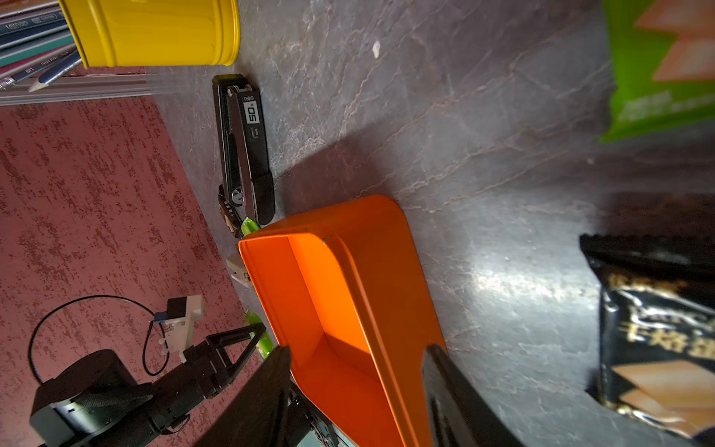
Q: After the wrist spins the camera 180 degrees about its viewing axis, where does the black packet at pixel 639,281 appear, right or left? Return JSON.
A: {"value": "left"}
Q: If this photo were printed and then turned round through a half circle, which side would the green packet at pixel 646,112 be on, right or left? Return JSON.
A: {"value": "left"}
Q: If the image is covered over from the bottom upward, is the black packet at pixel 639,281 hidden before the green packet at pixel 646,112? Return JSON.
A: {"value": "yes"}
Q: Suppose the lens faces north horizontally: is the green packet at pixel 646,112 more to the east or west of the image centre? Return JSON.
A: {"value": "east"}
